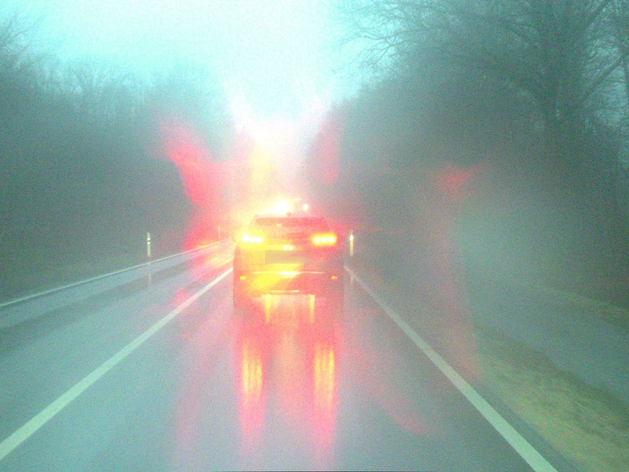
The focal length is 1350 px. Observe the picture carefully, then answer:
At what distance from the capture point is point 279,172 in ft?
65.8

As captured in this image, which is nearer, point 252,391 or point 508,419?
point 508,419

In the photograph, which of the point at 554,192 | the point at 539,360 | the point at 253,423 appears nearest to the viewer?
the point at 539,360

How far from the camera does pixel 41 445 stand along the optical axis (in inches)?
366

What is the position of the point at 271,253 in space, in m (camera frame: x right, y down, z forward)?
(-0.64, 0.26, 19.99)

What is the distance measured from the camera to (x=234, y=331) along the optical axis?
20.0 metres

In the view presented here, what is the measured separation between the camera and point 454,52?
4222 cm

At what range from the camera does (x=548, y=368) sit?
1389 cm

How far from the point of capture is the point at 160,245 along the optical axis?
5438 cm

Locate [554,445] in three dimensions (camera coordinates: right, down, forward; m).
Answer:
(1.64, 1.42, 9.20)

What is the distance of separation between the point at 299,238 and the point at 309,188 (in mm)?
751

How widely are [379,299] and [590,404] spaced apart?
347 inches

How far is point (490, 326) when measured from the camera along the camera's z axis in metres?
18.9

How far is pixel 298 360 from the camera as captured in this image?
2001 cm

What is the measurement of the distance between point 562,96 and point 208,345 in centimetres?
2595

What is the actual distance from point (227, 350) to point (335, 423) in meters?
1.94

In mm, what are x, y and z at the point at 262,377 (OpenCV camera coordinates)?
(-781, 2101, 20107)

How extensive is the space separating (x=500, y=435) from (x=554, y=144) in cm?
3542

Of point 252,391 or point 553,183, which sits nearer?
point 252,391

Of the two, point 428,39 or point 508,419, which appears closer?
point 508,419

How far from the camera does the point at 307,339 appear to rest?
65.9 feet

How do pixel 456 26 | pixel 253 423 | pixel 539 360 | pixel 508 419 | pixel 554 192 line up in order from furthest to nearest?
pixel 554 192
pixel 456 26
pixel 253 423
pixel 539 360
pixel 508 419

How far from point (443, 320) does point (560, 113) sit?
25.0 m
